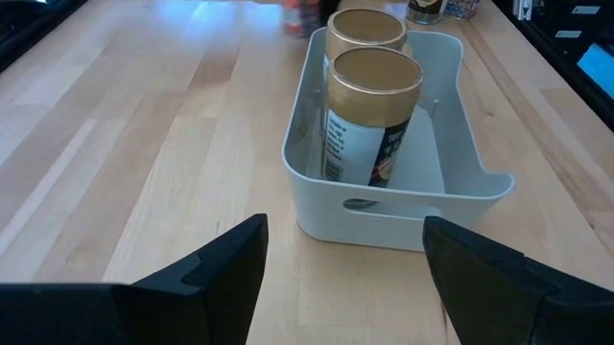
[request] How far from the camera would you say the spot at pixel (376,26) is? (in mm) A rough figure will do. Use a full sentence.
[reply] The estimated depth of the spot at pixel (376,26) from the camera is 228 mm.
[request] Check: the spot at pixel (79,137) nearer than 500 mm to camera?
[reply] Yes
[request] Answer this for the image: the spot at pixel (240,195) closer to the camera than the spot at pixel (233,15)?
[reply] Yes
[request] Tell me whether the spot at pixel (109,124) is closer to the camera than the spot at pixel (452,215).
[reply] No
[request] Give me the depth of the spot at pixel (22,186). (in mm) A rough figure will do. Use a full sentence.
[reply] As far as I can tell, the spot at pixel (22,186) is 274 mm from the camera.
